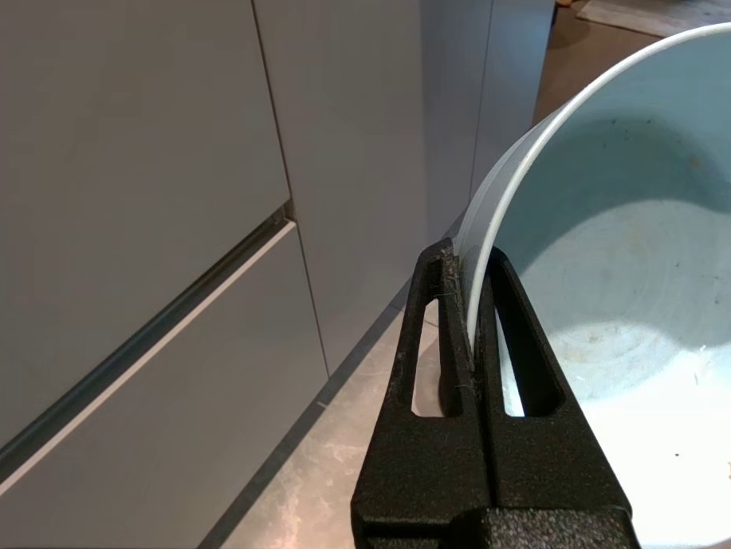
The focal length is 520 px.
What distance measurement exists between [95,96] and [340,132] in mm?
277

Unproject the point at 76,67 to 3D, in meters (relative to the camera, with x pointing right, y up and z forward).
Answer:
(-0.167, 0.120, 0.319)

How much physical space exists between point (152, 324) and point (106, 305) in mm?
59

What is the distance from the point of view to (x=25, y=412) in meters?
0.377

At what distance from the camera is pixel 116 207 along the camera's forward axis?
377 mm

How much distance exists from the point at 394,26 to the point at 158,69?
0.311m

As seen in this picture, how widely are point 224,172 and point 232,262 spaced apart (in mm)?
95

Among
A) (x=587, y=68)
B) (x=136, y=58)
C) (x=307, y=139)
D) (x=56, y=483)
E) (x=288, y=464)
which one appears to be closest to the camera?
(x=136, y=58)

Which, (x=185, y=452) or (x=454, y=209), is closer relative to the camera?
(x=185, y=452)

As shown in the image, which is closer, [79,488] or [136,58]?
[136,58]

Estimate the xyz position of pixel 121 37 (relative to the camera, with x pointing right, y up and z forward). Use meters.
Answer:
(-0.149, 0.145, 0.335)

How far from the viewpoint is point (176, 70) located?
0.374 m

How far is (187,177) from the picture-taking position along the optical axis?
1.375 feet

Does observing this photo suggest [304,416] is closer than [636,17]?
Yes

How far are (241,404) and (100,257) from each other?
11.04 inches

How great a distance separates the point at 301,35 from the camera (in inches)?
18.26

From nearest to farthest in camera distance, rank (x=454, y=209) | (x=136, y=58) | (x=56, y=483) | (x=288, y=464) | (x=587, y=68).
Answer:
1. (x=136, y=58)
2. (x=56, y=483)
3. (x=288, y=464)
4. (x=454, y=209)
5. (x=587, y=68)

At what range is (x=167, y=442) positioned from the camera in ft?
1.689

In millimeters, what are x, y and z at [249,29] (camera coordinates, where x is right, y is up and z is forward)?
(-89, 189, 413)

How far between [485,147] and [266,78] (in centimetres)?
66.2

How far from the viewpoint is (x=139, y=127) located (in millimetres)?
367

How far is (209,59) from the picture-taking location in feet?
1.290

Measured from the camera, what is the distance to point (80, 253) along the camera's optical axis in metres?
0.366
